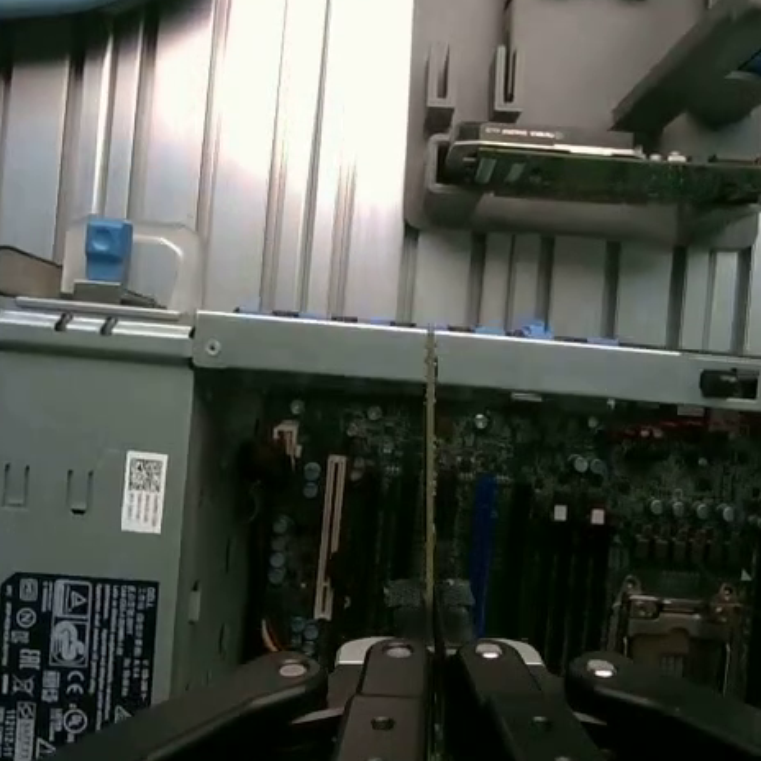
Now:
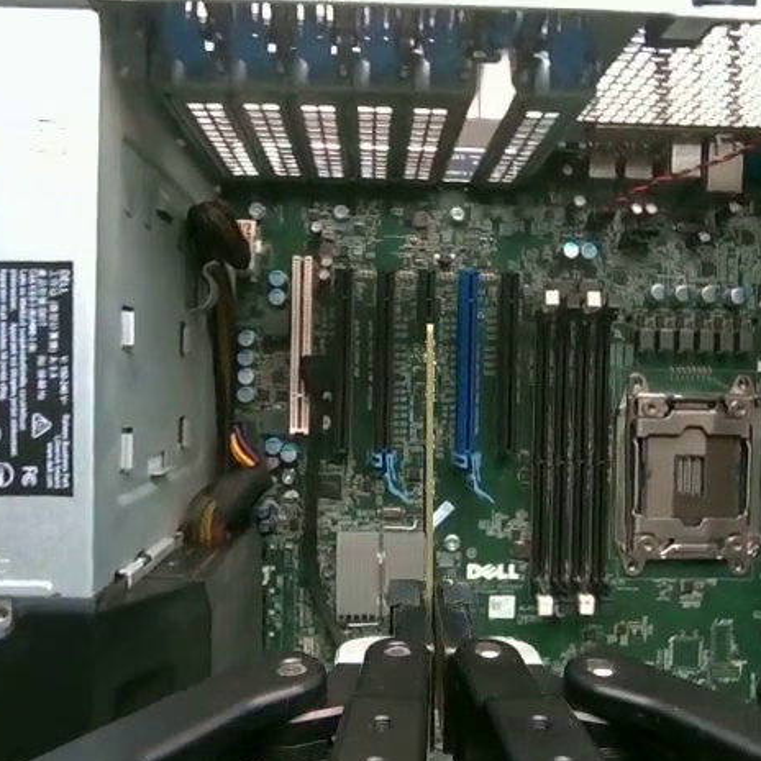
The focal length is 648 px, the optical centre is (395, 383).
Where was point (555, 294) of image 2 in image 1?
[563, 509]
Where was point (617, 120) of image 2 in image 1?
hidden
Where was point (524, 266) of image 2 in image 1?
[536, 472]
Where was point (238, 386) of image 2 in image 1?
[270, 569]
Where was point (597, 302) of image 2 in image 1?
[600, 520]
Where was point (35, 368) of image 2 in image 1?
[121, 668]
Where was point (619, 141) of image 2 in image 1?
hidden
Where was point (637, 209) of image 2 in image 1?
[644, 433]
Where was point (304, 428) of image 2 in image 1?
[327, 614]
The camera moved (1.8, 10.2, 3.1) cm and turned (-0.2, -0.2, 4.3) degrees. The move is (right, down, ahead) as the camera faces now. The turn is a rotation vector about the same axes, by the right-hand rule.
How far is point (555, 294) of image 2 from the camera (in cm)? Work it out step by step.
In image 1: (563, 509)
Lens distortion: small
With the camera's turn undone = (563, 509) rotated by (0.2, 0.2, -4.3) degrees = (574, 494)
Parallax in y = 494 - 294 = 200 px
Pixels from centre = 494 - 383 = 111 px
Depth = (focal length * move down - pixels from centre * move ahead) / parallax = (648 * 10.2 - 111 * 3.1) / 200 = (6609.6 - 344.1) / 200 = 6265.5 / 200 = 31.3 cm
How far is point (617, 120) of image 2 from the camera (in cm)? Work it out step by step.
In image 1: hidden, so can't triangulate
Estimated depth ~ 28.8 cm
